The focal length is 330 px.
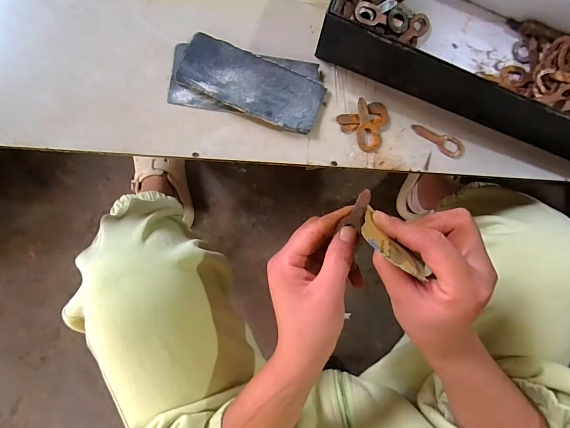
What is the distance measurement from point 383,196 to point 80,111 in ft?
2.05

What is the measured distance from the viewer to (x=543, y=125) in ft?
1.09

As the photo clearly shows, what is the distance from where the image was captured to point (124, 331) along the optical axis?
276 mm

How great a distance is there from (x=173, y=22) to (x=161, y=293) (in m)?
0.25

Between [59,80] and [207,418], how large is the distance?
1.102 feet

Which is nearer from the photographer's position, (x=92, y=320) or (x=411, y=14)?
(x=92, y=320)

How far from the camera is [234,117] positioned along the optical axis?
323 millimetres

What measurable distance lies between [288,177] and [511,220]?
1.594ft

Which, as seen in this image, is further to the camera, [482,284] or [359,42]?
[359,42]

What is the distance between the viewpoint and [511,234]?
1.096 feet

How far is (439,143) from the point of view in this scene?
1.093 ft

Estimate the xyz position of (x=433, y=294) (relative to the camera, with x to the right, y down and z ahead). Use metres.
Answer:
(0.108, 0.059, 0.240)

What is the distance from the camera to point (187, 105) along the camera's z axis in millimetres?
320

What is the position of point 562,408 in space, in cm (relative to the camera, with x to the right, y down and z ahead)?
(24.0, 16.9, 28.3)

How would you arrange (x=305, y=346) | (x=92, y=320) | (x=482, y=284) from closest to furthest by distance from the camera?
(x=482, y=284)
(x=305, y=346)
(x=92, y=320)

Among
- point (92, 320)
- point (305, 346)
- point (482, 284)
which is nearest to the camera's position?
point (482, 284)

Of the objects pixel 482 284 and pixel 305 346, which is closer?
pixel 482 284

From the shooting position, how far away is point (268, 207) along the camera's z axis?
30.07 inches

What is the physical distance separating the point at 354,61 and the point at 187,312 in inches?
10.88

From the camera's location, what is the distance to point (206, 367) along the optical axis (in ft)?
1.03

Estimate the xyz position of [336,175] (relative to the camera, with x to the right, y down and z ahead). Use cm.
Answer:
(11.9, -8.8, 77.1)

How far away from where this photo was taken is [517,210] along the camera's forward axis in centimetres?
35.9

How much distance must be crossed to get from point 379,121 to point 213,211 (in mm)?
497
